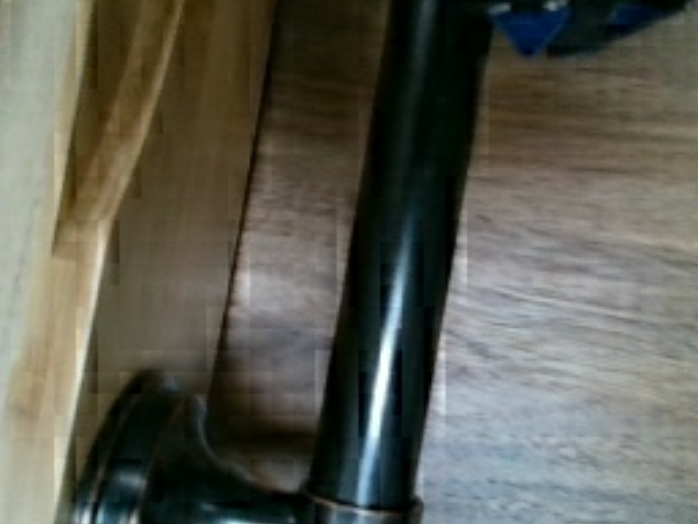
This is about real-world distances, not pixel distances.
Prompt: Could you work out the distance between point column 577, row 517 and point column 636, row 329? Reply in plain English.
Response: Approximately 54 millimetres.

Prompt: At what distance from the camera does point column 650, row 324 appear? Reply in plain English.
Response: Around 228 millimetres.

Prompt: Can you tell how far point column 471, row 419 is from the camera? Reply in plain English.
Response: About 232 millimetres.

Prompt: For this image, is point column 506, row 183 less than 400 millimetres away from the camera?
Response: yes

